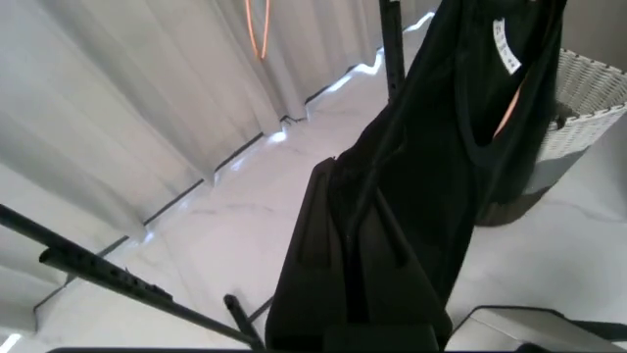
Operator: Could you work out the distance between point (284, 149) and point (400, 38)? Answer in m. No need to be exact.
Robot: around 0.9 m
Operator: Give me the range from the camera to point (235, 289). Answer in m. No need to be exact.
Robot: around 1.2 m
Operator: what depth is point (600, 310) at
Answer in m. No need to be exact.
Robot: around 0.8 m
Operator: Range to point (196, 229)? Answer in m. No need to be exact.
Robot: around 1.4 m
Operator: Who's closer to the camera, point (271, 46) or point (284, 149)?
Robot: point (271, 46)
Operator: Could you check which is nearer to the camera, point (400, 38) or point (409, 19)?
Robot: point (400, 38)
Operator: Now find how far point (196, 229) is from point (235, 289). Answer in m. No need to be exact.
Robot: around 0.4 m
